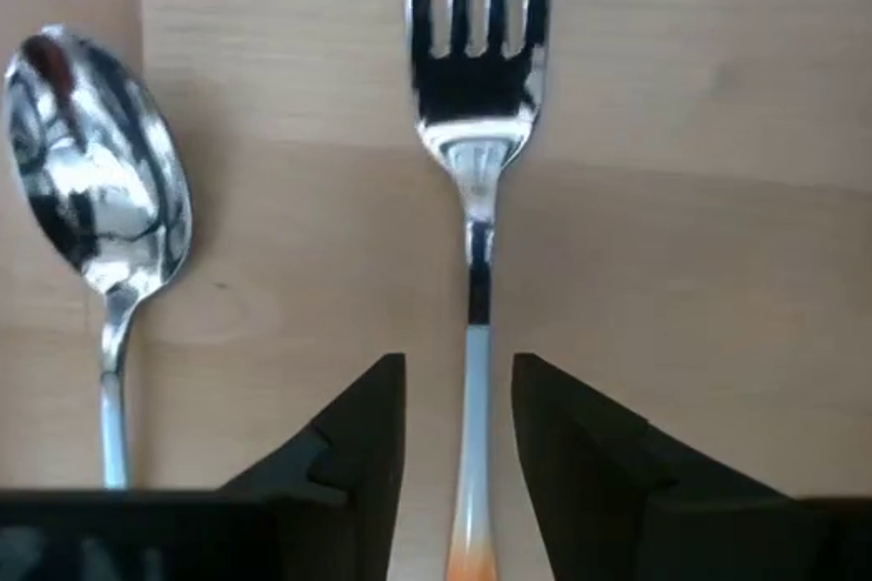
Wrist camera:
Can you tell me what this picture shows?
A metal spoon and a fork with pale blue handles lie on a light wooden surface, with two dark gripper jaws on either side of the fork's handle.
How far does the arm still need to advance before the fingertips are even with the fork at (x=470, y=163)?
Roughly 0.6 inches ahead of the tips.
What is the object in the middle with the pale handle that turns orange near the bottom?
A metal fork
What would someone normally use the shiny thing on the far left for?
It is normally used for scooping up and eating food such as soup or cereal.
